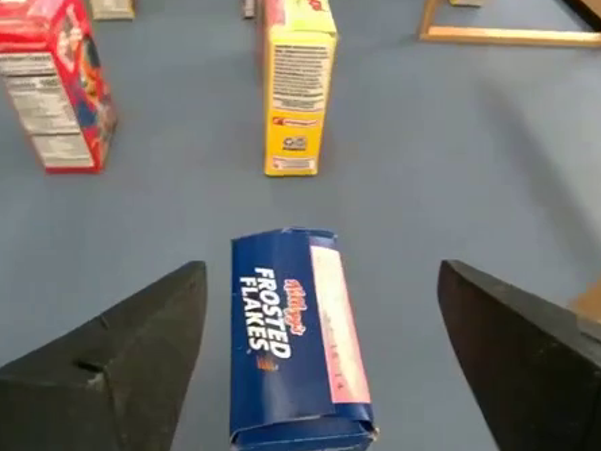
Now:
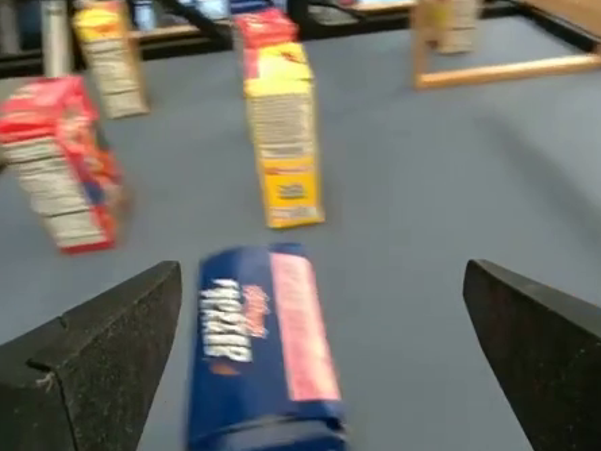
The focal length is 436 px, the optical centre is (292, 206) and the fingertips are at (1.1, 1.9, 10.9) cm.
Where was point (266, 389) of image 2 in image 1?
[307, 388]
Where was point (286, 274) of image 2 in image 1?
[322, 270]
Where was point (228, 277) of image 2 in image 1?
[265, 266]
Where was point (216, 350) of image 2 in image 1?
[259, 343]
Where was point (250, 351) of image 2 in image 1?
[289, 348]
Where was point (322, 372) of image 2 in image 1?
[356, 375]
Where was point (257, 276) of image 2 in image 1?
[293, 268]
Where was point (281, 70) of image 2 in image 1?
[306, 19]
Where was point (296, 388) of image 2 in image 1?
[335, 390]
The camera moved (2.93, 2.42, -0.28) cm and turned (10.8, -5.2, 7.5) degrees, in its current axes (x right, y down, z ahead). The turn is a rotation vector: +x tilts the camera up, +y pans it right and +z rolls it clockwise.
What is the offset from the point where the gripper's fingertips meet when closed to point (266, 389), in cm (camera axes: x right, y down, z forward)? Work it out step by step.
Match in image 1: (307, 388)
Lens distortion: small
Corrected for the turn = (307, 388) rotated by (-10.8, 5.2, -7.5) degrees = (383, 490)
Parallax in x = 383 - 266 = 117 px
Pixels from centre = 383 - 292 = 91 px
Depth = (focal length * move right - pixels from centre * move ahead) / parallax = (436 * 2.93 - 91 * (-0.28)) / 117 = (1277.48 - (-25.48)) / 117 = 1302.96 / 117 = 11.1 cm
Right of the camera = (x - centre x) * depth / focal length = (266 - 292) * 11.1 / 436 = -0.7 cm
Down from the camera = (y - centre y) * depth / focal length = (389 - 206) * 11.1 / 436 = 4.7 cm
From the fingertips = (right, down, depth) - fingertips = (-0.7, 4.7, 11.1) - (1.1, 1.9, 10.9) = (-1.8, 2.8, 0.2) cm
Between the fingers? no
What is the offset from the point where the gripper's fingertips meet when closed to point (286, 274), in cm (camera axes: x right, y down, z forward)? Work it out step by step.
Match in image 1: (322, 270)
Lens distortion: small
Corrected for the turn = (322, 270) rotated by (-10.8, 5.2, -7.5) degrees = (379, 351)
Parallax in x = 379 - 286 = 93 px
Pixels from centre = 379 - 292 = 87 px
Depth = (focal length * move right - pixels from centre * move ahead) / parallax = (436 * 2.93 - 87 * (-0.28)) / 93 = (1277.48 - (-24.36)) / 93 = 1301.84 / 93 = 14.0 cm
Right of the camera = (x - centre x) * depth / focal length = (286 - 292) * 14.0 / 436 = -0.2 cm
Down from the camera = (y - centre y) * depth / focal length = (274 - 206) * 14.0 / 436 = 2.2 cm
From the fingertips = (right, down, depth) - fingertips = (-0.2, 2.2, 14.0) - (1.1, 1.9, 10.9) = (-1.3, 0.3, 3.1) cm
Between the fingers? no
